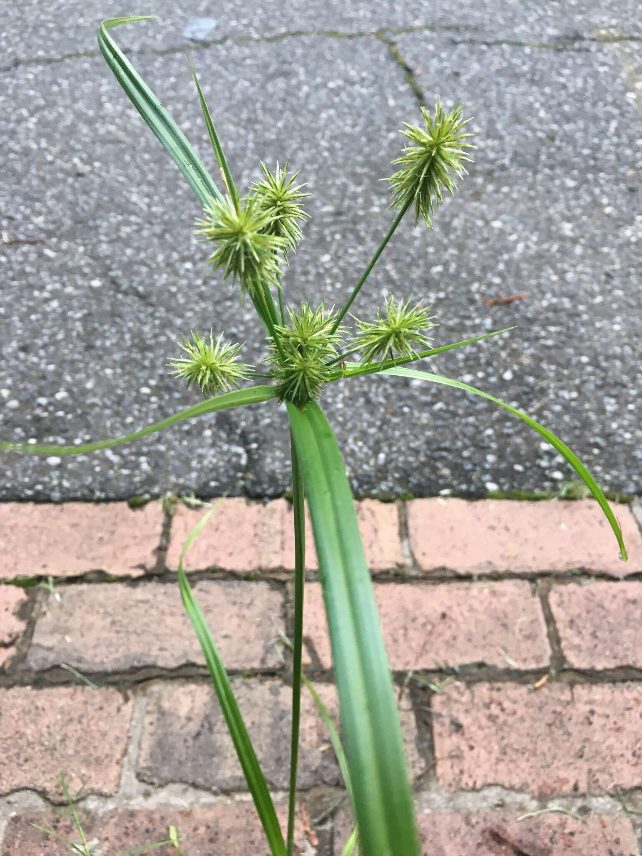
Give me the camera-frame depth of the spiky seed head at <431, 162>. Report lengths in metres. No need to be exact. 0.38 m
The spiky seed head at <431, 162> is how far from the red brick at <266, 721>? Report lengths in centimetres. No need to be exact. 46 cm
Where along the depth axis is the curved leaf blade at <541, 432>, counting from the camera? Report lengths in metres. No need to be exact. 0.41 m
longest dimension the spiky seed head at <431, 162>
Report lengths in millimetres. 48 mm
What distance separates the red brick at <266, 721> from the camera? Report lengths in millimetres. 719 mm
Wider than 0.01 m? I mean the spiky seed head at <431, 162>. Yes
